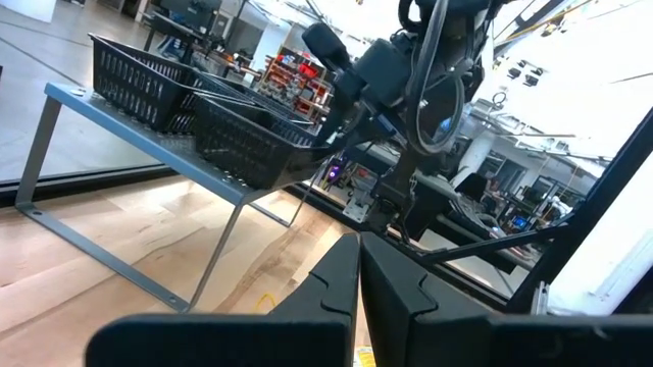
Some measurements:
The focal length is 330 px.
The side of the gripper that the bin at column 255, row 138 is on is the left.
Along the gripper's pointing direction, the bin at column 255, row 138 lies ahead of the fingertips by 181 mm.
